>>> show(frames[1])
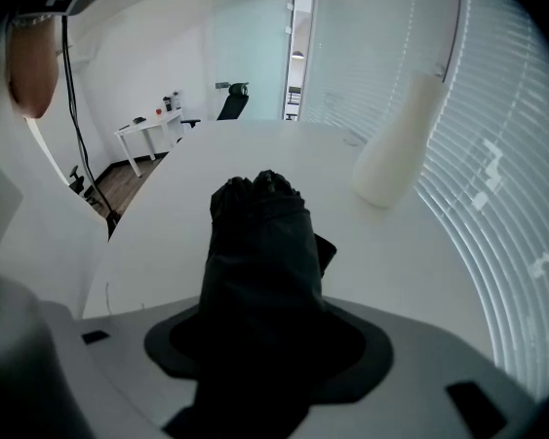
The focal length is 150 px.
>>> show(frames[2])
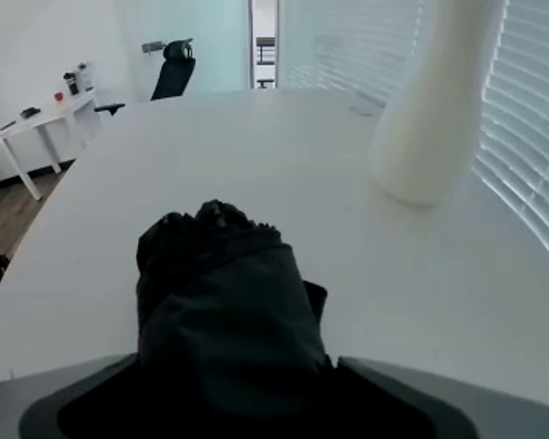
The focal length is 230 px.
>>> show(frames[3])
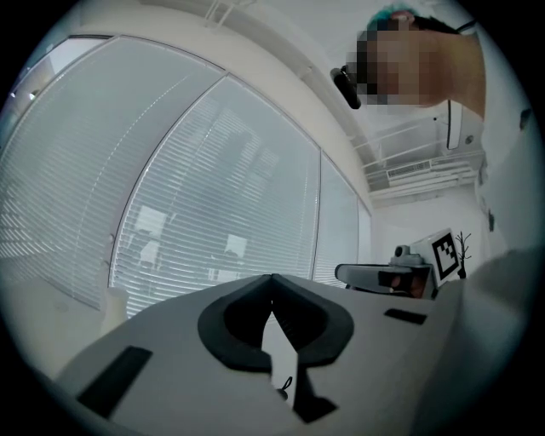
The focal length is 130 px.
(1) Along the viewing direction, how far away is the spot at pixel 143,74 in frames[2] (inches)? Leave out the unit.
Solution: 64.2
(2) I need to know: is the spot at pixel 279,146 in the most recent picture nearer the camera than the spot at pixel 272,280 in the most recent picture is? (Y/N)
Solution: N
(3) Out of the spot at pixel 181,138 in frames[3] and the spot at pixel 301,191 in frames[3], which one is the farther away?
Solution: spot at pixel 301,191 in frames[3]
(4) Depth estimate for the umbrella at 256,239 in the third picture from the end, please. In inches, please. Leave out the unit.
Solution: 3.7
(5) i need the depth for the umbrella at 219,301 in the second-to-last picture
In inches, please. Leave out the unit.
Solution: 3.6
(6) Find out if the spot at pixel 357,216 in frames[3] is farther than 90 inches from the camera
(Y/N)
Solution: N
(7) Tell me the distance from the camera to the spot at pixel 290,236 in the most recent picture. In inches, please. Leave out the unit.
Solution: 31.9
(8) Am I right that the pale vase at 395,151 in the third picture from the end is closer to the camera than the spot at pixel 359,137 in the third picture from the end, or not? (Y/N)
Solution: Y
